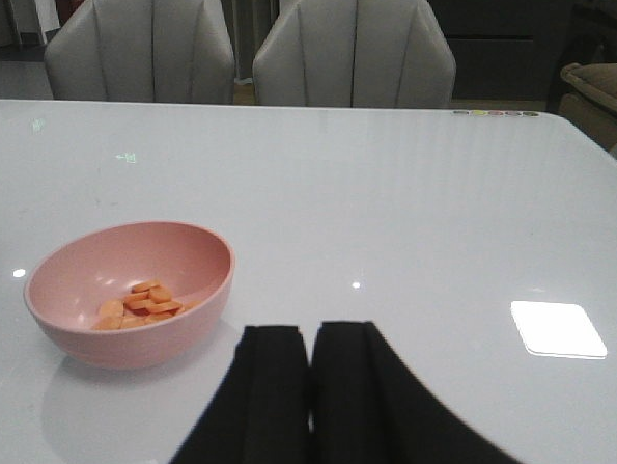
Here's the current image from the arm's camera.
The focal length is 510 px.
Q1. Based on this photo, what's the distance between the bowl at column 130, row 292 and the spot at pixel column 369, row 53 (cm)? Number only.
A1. 93.7

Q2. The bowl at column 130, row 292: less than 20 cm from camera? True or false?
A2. False

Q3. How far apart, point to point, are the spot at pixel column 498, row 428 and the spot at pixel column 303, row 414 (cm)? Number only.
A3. 26.6

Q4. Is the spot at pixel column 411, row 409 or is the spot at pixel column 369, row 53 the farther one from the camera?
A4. spot at pixel column 369, row 53

